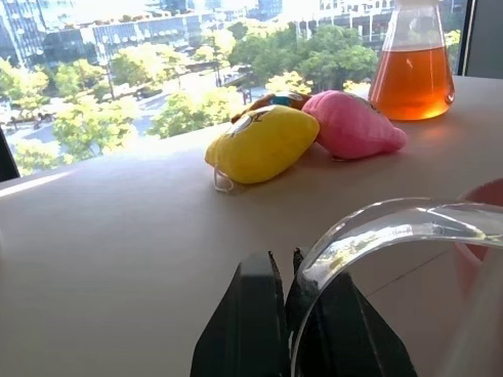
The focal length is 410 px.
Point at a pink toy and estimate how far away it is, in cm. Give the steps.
Pixel: (350, 125)
Endpoints: (312, 97), (378, 152)
Size in pixels = √((378 - 312)² + (152 - 97)²) = 86 px
Real size ≈ 8.9 cm
Depth = focal length · real size / size in pixels = 410 · 8.9 / 86 = 42.4 cm
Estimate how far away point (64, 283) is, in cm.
29.7
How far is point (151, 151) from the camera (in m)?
0.560
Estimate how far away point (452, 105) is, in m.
0.568
